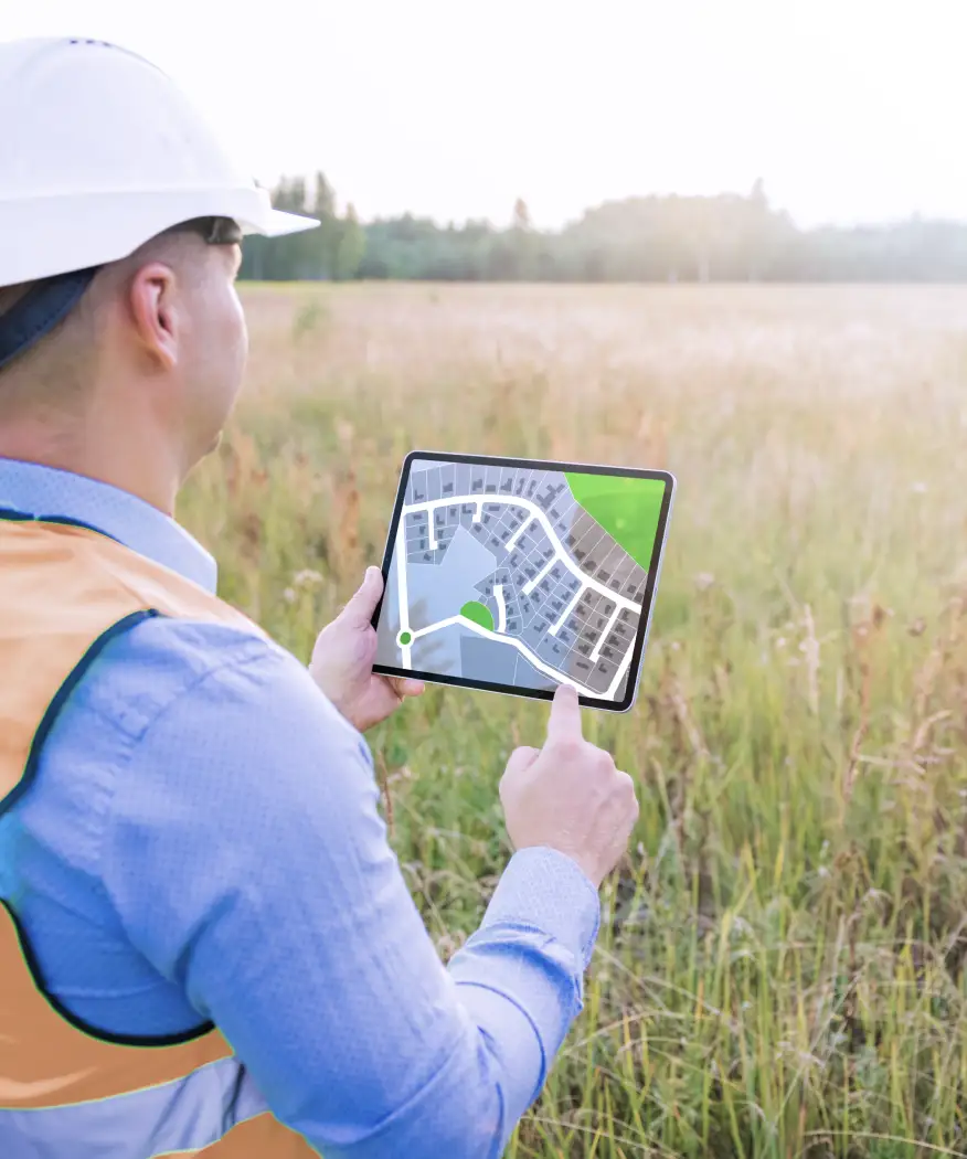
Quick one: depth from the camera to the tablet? approximately 1.82 metres
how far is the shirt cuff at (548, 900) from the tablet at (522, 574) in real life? approximately 0.46 metres
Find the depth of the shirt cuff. approximately 1.46 metres
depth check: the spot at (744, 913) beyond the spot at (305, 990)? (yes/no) yes
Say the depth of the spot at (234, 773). approximately 1.21 metres
